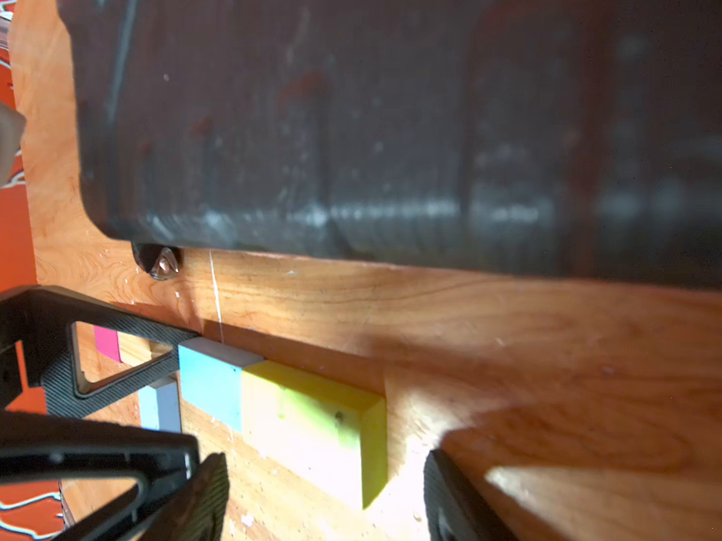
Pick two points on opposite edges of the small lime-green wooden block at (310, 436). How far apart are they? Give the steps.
Real size ≈ 3.3 cm
Edges: (298, 474), (329, 380)
Apparent size = √((329 − 298)² + (474 − 380)²) = 99 px
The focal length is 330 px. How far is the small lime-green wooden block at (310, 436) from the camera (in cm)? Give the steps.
Distance from the camera = focal length × real size / apparent size = 330 × 3.3 / 99 = 11.0 cm
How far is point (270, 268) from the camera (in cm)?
14.0
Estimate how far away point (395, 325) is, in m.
0.102
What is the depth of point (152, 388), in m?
0.205
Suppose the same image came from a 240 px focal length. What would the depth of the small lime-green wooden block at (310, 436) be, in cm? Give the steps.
Distance from the camera = focal length × real size / apparent size = 240 × 3.3 / 99 = 8.0 cm
